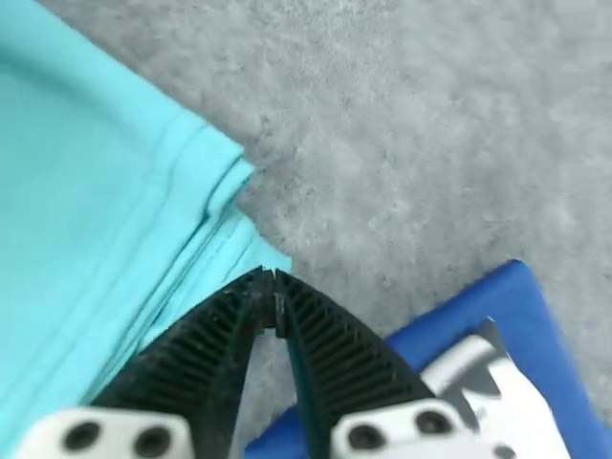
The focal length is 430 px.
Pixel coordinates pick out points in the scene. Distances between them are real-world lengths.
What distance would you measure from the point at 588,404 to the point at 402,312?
80mm

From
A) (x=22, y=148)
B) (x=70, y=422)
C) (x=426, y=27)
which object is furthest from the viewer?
(x=426, y=27)

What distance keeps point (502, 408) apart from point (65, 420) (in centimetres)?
12.5

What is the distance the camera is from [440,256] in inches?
6.90

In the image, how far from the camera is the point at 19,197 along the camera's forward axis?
0.134 meters

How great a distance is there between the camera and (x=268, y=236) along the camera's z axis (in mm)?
156

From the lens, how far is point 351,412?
8.3 cm

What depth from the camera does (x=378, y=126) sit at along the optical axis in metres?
0.159

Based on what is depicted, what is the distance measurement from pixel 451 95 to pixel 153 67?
0.106 metres

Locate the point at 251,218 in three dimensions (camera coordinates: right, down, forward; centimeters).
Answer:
(-1.7, -0.2, 15.2)

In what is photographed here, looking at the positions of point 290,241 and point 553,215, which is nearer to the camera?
point 290,241

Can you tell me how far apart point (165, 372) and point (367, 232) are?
96mm

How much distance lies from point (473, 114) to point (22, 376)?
0.183 m

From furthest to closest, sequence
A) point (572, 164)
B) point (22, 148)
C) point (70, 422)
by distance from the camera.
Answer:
point (572, 164)
point (22, 148)
point (70, 422)

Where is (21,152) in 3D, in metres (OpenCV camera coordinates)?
(-0.085, -0.022, 0.132)

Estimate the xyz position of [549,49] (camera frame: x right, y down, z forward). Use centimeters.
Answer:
(9.7, -6.8, 17.0)

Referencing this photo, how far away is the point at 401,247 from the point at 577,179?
0.274 feet

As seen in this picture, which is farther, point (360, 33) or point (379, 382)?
point (360, 33)

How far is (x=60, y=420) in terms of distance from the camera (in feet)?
0.246

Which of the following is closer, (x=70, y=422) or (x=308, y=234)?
(x=70, y=422)

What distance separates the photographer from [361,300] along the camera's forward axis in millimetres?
170

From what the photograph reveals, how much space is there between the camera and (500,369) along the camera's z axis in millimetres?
141

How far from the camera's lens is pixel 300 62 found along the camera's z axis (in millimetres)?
148
